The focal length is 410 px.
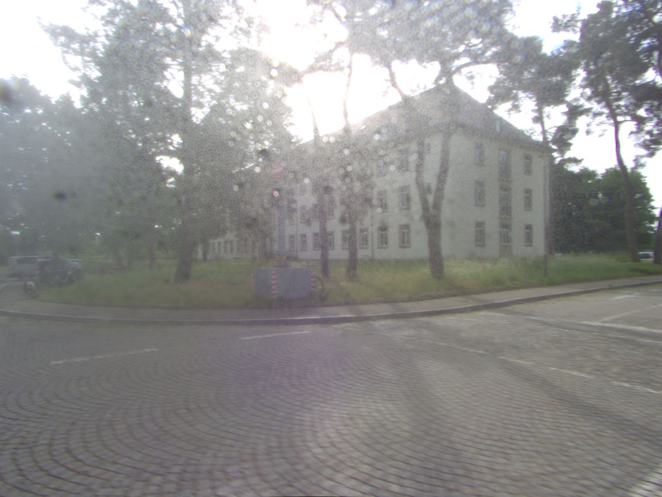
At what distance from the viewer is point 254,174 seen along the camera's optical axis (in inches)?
809

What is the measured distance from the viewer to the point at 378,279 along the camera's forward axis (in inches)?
775

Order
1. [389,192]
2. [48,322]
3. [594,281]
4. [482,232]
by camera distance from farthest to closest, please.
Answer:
[389,192] > [482,232] > [594,281] > [48,322]

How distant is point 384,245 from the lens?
41.7 metres

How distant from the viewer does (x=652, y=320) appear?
946 centimetres

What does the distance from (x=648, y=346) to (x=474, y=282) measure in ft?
29.7

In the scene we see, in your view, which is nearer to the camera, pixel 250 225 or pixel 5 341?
pixel 5 341

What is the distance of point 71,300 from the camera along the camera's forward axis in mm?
12936

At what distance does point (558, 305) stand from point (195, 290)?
1204cm

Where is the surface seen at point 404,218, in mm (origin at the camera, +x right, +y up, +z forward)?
(6993, 2723, 39340)

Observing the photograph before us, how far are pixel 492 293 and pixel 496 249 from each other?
2622cm

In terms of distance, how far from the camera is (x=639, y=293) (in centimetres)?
1555

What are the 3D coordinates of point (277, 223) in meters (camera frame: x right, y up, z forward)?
(-7.88, 3.56, 59.09)

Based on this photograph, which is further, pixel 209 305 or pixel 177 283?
pixel 177 283

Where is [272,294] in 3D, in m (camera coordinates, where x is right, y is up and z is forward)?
(-1.71, -1.29, 11.75)

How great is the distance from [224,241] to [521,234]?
51.6 m

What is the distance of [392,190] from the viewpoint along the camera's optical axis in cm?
4067

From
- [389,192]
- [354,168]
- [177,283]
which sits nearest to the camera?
[354,168]

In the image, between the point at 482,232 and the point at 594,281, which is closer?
the point at 594,281

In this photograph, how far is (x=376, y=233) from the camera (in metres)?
42.4

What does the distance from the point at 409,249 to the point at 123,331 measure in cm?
3258

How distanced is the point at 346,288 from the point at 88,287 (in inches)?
384

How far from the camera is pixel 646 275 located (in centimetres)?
2444
